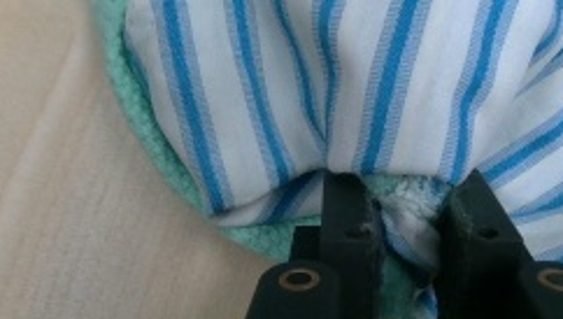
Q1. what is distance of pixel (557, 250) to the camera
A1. 88 mm

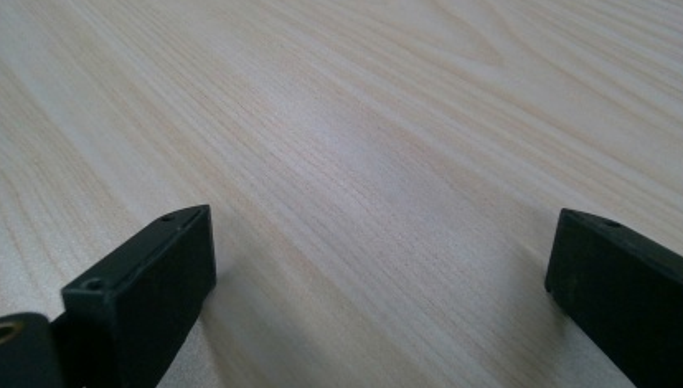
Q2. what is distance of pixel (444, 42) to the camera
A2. 141 mm

